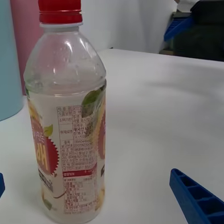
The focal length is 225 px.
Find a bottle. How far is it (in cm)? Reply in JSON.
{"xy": [68, 113], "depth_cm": 16.9}
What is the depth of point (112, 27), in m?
1.011
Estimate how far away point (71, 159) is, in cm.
19.0
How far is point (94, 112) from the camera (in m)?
0.179
